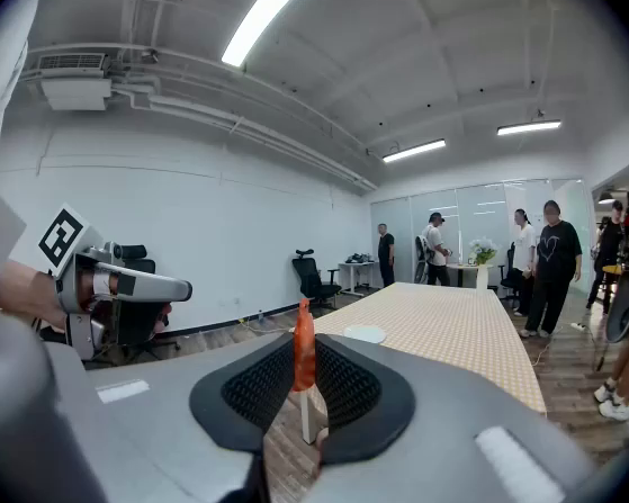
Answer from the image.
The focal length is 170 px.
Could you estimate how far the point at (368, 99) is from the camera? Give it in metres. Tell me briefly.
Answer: Depth: 2.37 meters.
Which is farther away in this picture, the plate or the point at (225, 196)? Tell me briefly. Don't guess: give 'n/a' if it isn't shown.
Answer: The point at (225, 196), by depth.
